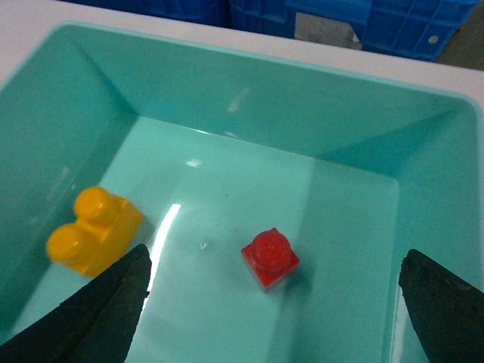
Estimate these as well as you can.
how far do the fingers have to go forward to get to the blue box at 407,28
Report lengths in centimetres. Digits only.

34.4

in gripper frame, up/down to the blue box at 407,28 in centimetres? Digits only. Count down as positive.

-5.6

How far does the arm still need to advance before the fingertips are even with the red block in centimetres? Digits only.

6.9

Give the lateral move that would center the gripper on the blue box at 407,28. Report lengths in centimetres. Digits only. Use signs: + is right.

18.3

